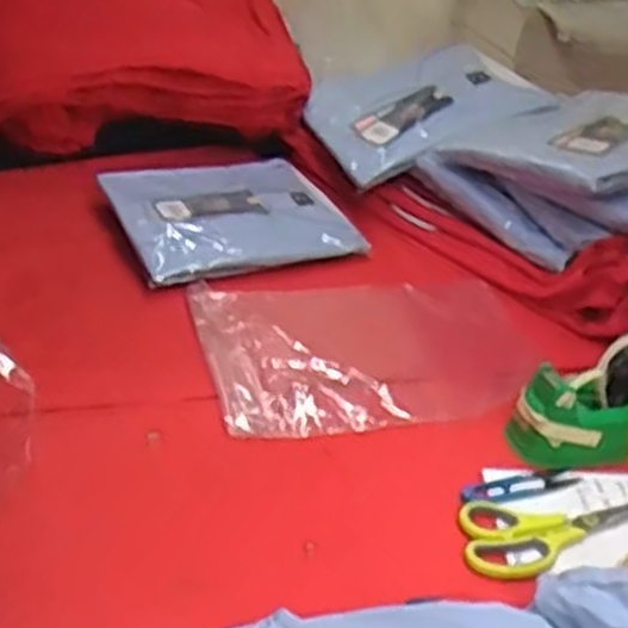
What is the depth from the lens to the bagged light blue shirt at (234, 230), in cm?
106.4
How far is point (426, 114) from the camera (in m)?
1.121
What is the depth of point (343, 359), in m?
0.882
